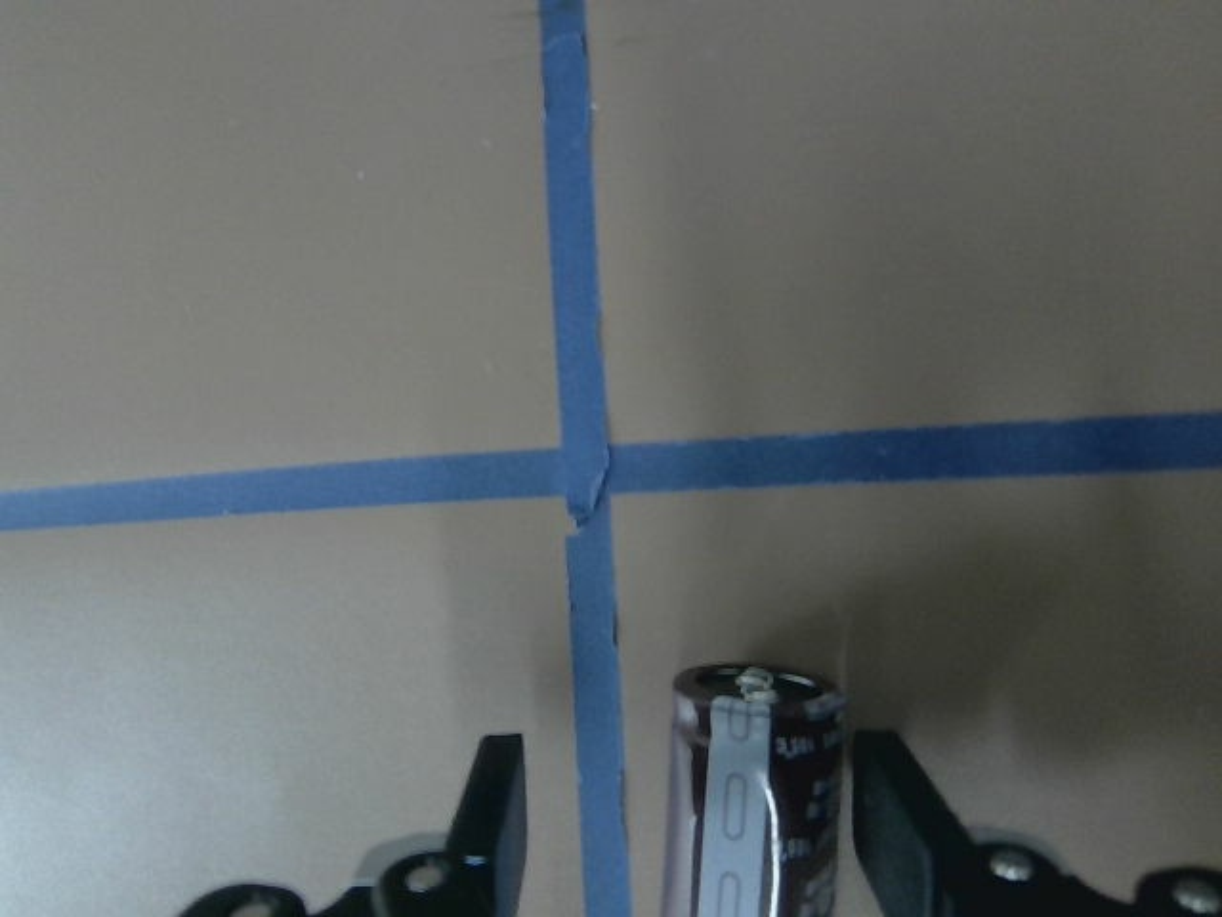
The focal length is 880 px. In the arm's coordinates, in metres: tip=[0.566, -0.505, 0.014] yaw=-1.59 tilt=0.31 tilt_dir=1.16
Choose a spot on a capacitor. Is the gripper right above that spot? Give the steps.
Capacitor: at (757, 736)
Spot straight below the gripper: (684, 778)
Offset right in the image ≈ 0.015 m
Offset up in the image ≈ 0.012 m
Image right, in the arm's axes = (cos(yaw), sin(yaw)) = (cos(-1.59), sin(-1.59)) = (-0.019, -1.000)
Image up, in the arm's axes = (-sin(yaw), cos(yaw)) = (1.000, -0.019)
Move = offset right · image right + offset up · image up = 0.015 · (-0.019, -1.000) + 0.012 · (1.000, -0.019) = (0.012, -0.015) m
Goal = tip + move = (0.566, -0.505) + (0.012, -0.015) = (0.578, -0.520) m
Distance to move = √(0.012² + (-0.015)²) = 0.019 m
Lined up (within 0.02 m)? 0.019 < 0.02, so yes
